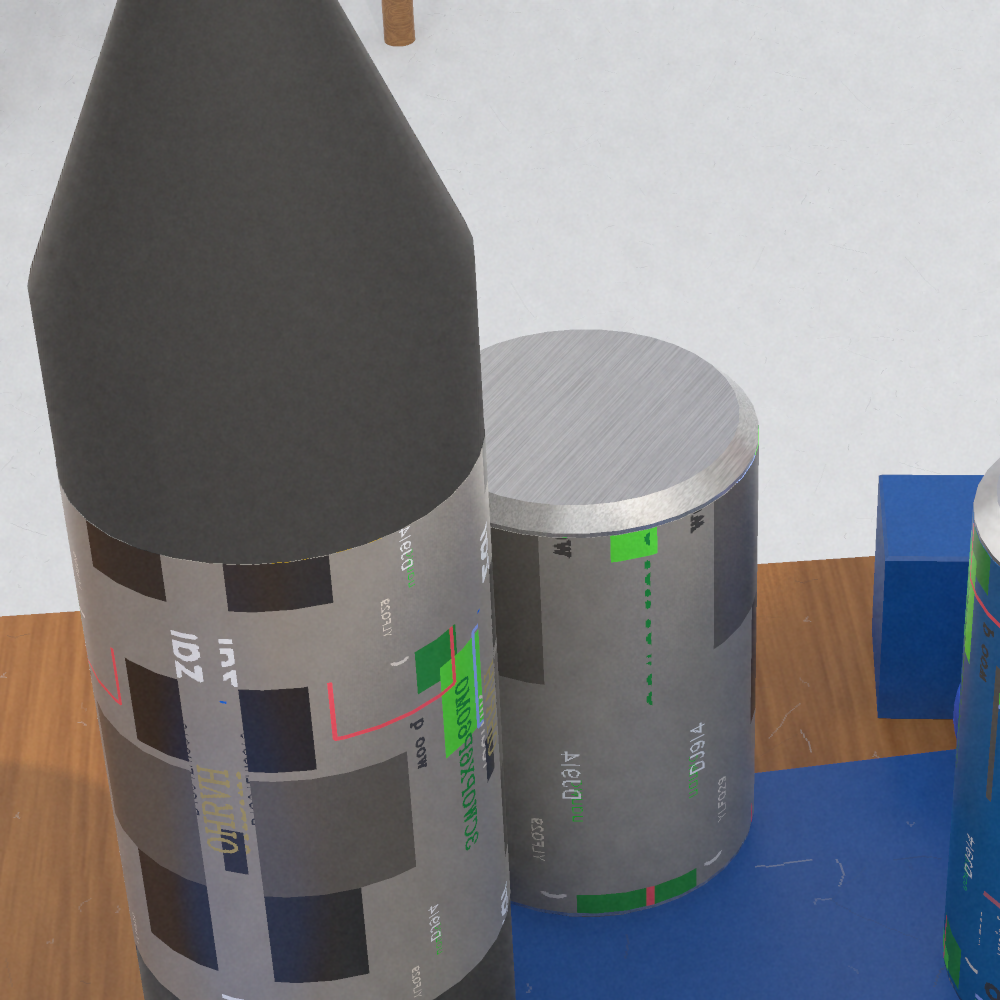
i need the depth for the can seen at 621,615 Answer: It's 54.3cm away.
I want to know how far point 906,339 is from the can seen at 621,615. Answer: Around 148.2cm.
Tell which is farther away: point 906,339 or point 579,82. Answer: I think point 579,82.
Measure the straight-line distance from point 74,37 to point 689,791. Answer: About 200.9cm.
